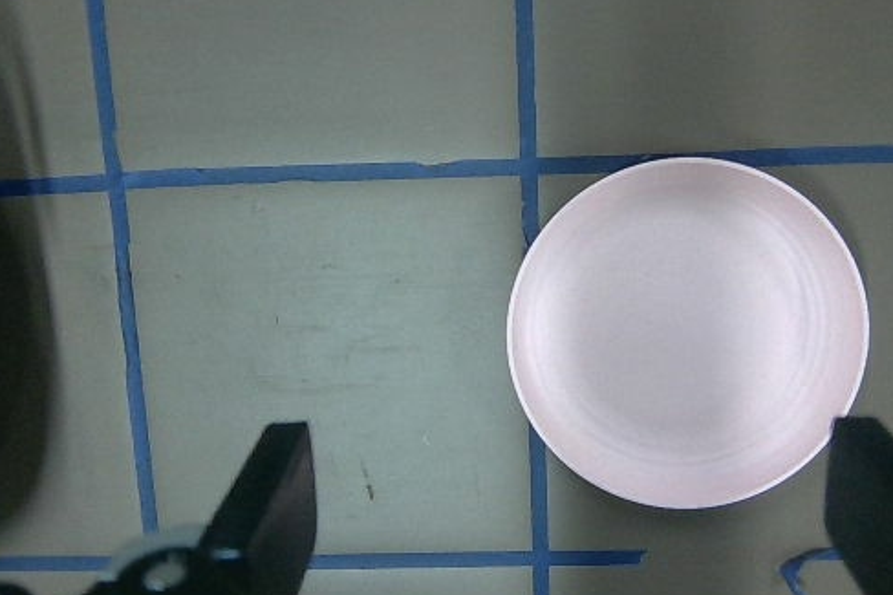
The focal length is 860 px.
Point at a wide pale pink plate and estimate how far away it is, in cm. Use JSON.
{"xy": [688, 332], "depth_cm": 49.5}
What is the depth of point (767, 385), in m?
0.50
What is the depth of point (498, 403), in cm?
50.9
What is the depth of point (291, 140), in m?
0.49
